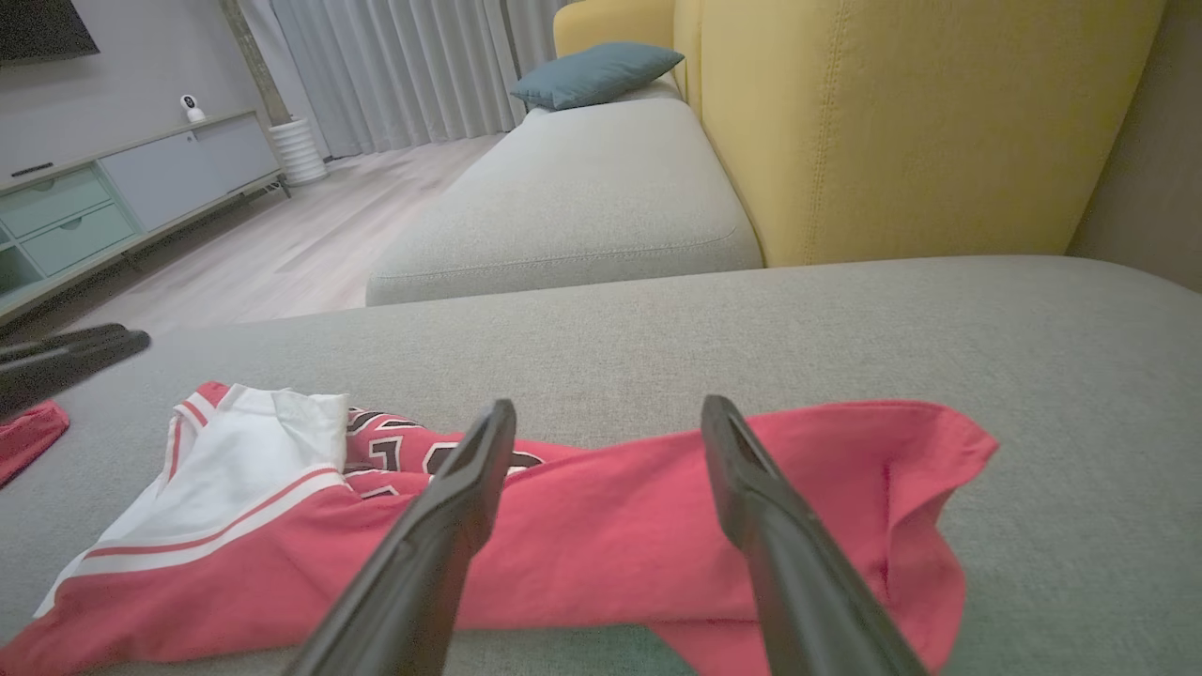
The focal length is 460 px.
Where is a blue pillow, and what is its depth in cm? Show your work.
Pixel: (586, 78)
Edges: (522, 100), (672, 50)
Size in pixels = sqrt((672 - 522)**2 + (100 - 50)**2) = 158 px
Real size ~ 53.7 cm
Distance = focal length * real size / size in pixels = 460 * 53.7 / 158 = 156.3 cm
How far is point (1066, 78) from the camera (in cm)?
37.9
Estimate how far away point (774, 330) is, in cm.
32.0
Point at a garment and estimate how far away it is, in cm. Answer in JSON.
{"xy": [214, 571], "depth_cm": 20.2}
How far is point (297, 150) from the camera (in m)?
2.911
